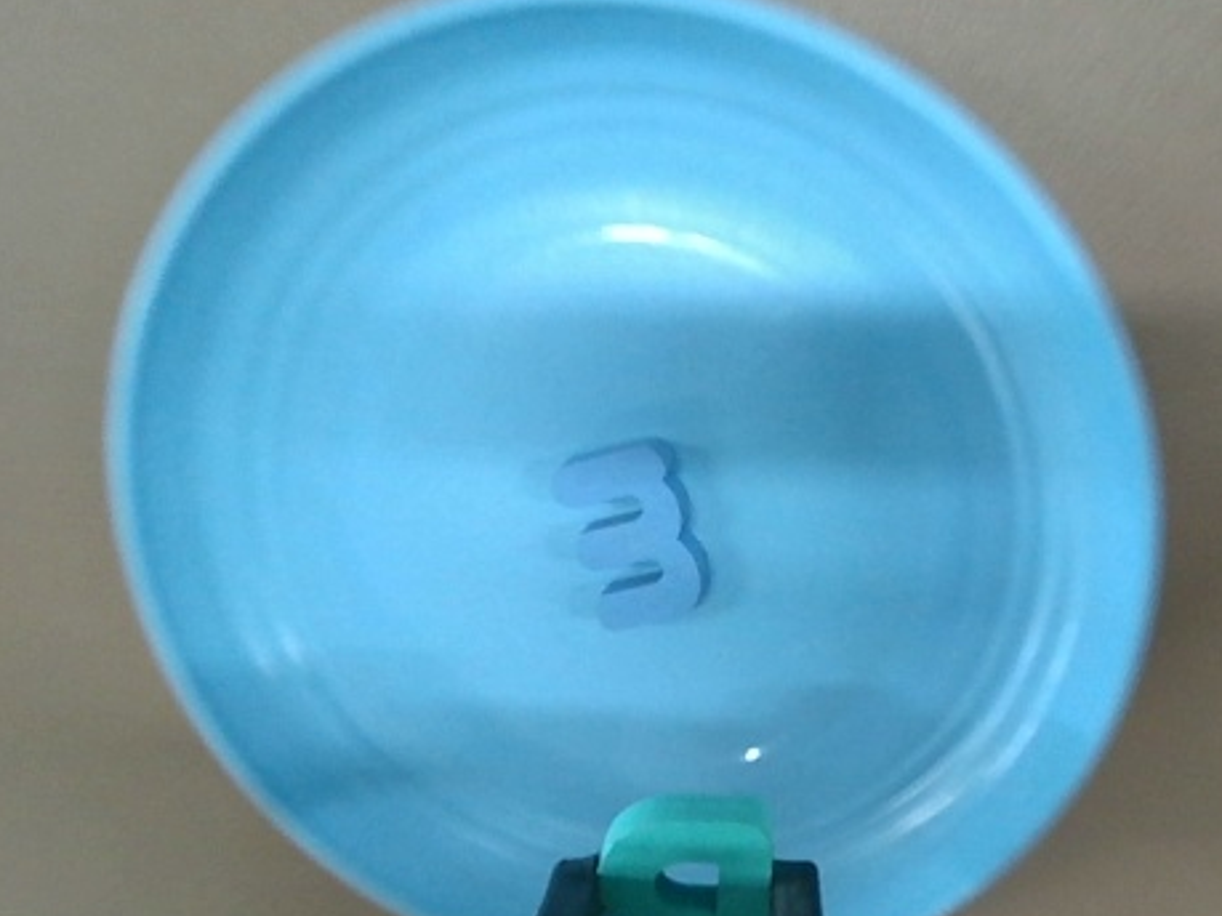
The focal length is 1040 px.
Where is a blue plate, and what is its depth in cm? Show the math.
Location: (262, 334)
Opposite edges: (107, 459), (1153, 474)
Apparent size = √((1153 − 107)² + (474 − 459)²) = 1046 px
Real size ≈ 19.4 cm
Depth = focal length × real size / apparent size = 1040 × 19.4 / 1046 = 19.3 cm
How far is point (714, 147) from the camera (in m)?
0.183
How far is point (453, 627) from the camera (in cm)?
22.5
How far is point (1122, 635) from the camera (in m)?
0.189
